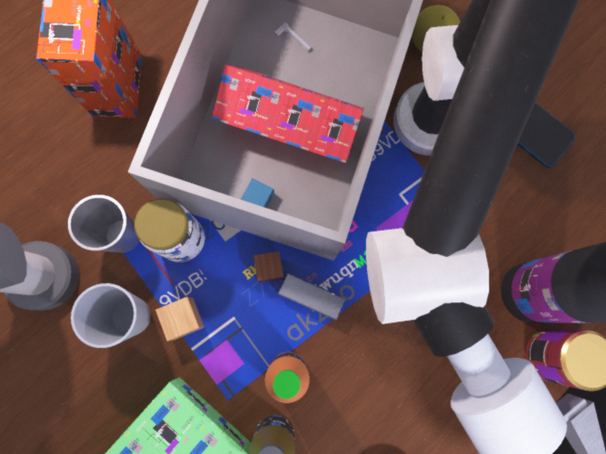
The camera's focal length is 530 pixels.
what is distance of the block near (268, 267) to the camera 733 millimetres
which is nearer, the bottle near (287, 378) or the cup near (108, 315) the bottle
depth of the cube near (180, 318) 711 millimetres
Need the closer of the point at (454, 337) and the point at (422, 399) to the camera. the point at (454, 337)
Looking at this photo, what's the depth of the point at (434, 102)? 683 millimetres
